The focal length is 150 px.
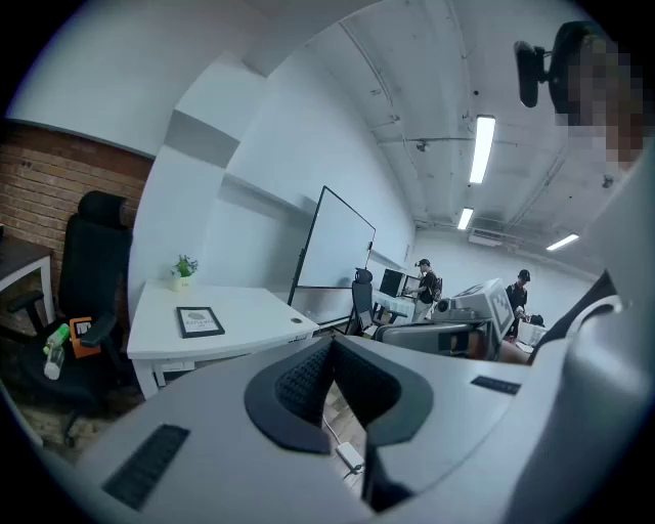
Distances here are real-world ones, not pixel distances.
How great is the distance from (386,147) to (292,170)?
1.94m

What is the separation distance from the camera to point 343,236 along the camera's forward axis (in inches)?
64.16

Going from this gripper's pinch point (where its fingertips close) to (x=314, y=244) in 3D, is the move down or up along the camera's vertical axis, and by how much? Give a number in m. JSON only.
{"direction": "up", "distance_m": 0.199}

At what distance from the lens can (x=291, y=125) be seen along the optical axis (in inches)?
40.41

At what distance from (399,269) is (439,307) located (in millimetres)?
4722

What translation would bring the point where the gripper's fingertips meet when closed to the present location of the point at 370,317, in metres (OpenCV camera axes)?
(0.481, 0.622, 1.622)

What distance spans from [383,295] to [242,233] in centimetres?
245.5

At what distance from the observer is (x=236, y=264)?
3.716ft

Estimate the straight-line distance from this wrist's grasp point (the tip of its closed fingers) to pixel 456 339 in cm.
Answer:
13.6

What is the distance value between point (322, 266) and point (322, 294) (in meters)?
0.70

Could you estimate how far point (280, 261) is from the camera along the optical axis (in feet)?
4.75

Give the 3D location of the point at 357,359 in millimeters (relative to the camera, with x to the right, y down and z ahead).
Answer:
(16, 58, 80)

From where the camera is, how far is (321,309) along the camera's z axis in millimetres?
2112

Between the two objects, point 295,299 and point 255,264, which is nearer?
point 255,264

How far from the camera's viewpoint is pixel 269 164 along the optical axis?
3.287 ft

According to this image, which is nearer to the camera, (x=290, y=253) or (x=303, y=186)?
(x=303, y=186)

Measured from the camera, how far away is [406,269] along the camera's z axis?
4979 millimetres

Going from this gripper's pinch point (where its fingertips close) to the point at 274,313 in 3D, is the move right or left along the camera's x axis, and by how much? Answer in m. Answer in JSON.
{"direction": "left", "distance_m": 0.313}

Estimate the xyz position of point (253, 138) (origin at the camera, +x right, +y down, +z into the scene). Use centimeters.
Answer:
(-53.3, -85.7, 85.1)

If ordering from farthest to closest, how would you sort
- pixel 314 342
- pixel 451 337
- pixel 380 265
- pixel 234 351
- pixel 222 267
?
pixel 380 265 → pixel 222 267 → pixel 234 351 → pixel 451 337 → pixel 314 342

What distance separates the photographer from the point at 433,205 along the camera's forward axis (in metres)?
3.55

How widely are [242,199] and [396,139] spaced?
232.5 cm

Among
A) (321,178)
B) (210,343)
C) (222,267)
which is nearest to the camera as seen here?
(210,343)

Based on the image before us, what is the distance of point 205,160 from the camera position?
2.157 feet

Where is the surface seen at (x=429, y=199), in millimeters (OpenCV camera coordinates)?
(2512, -1559, 3353)

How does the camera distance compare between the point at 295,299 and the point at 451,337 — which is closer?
the point at 451,337

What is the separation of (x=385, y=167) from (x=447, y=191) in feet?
5.67
